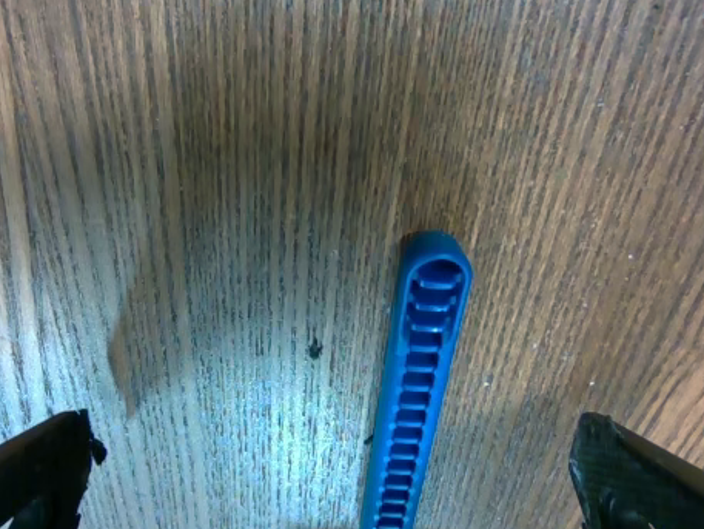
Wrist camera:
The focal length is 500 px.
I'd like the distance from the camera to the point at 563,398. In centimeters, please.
Looks like 10.5 cm.
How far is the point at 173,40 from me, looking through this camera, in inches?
The camera is 2.8 in from the point at 173,40.
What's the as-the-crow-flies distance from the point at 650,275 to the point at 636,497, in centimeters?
Somewhere around 3.8 cm.
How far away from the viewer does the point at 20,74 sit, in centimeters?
Estimated at 7.3 cm.
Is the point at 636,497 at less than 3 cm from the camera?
no
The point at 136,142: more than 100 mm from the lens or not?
no
